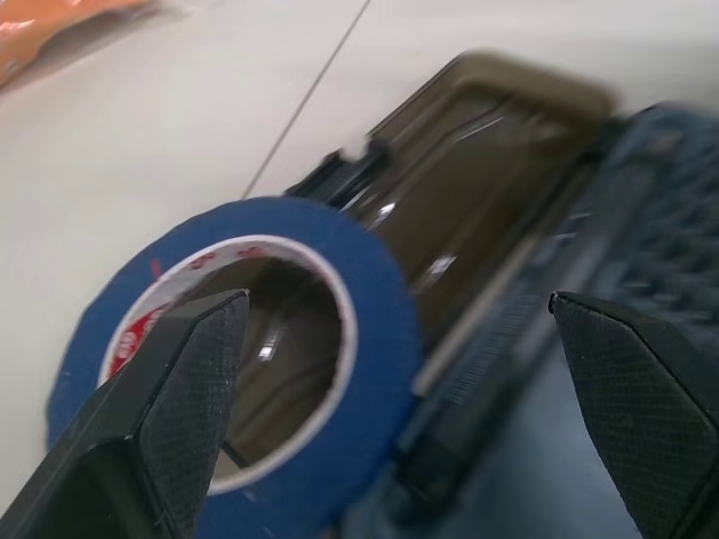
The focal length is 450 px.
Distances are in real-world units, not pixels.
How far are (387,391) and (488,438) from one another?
0.03 m

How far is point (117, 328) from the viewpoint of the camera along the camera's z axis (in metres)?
0.14

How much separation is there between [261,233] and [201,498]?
0.09 m

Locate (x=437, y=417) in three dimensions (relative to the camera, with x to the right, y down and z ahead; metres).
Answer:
(0.020, 0.037, 0.112)

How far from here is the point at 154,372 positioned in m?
0.06

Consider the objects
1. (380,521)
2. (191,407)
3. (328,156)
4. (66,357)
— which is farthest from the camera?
(328,156)

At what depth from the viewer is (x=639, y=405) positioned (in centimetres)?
7.1

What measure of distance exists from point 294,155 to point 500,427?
0.487 feet

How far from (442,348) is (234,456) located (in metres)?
0.07

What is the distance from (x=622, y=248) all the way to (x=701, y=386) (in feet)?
0.25

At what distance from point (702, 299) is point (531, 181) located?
70mm

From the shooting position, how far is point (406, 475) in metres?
0.11

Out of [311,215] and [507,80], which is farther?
[507,80]

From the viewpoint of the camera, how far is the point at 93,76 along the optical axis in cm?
27.5

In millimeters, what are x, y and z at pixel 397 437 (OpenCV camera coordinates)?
(9, 41, 109)

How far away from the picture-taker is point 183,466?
0.07 metres

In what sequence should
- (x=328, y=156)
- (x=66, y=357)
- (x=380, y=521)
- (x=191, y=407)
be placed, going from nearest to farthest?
(x=191, y=407) → (x=380, y=521) → (x=66, y=357) → (x=328, y=156)

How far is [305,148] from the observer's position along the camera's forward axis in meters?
0.21

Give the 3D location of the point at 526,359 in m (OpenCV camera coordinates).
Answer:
(0.043, 0.023, 0.115)

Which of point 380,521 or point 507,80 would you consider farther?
point 507,80

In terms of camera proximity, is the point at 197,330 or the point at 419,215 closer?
the point at 197,330

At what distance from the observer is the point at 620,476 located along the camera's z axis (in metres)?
0.07

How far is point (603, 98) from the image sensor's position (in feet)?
0.60
